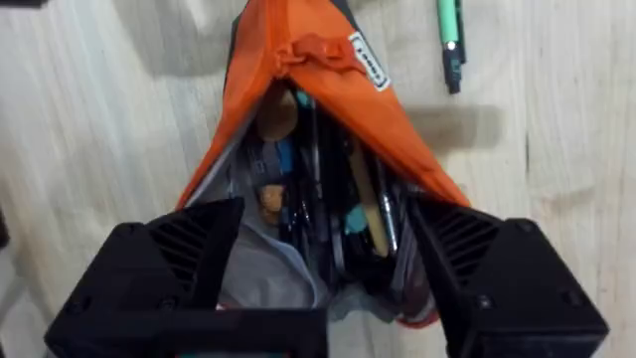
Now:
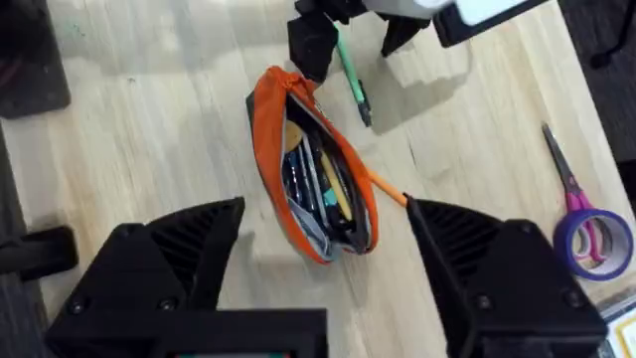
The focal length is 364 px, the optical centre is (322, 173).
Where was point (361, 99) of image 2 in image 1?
[452, 40]
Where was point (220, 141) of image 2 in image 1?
[196, 96]
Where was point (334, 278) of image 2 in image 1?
[348, 322]
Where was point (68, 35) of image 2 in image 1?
out of view
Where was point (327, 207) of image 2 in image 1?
[347, 236]
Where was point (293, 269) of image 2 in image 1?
hidden
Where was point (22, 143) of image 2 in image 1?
out of view
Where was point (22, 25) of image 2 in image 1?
out of view
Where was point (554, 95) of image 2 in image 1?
out of view
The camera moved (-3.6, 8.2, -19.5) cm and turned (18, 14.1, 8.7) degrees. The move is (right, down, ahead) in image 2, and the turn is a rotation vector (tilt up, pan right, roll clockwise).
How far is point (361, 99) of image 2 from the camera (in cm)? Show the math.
In image 1: (452, 40)
Lens distortion: small
With the camera's turn undone = (452, 40) rotated by (-18, -14.1, -8.7) degrees = (341, 154)
Shift in y = 154 − 99 = 55 px
Pixels from centre = 154 − 173 = -19 px
Depth = (focal length × move down − pixels from centre × move ahead) / shift = (364 × 8.2 − (-19) × (-19.5)) / 55 = (2984.8 − 370.5) / 55 = 2614.3 / 55 = 47.5 cm
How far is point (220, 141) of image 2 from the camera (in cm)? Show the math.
In image 1: (196, 96)
Lens distortion: small
With the camera's turn undone = (196, 96) rotated by (-18, -14.1, -8.7) degrees = (83, 239)
Shift in x = 83 − 220 = -137 px
Pixels from centre = 83 − 322 = -239 px
Depth = (focal length × move right − pixels from centre × move ahead) / shift = (364 × (-3.6) − (-239) × (-19.5)) / (-137) = (-1310.4 − 4660.5) / (-137) = -5970.9 / (-137) = 43.6 cm
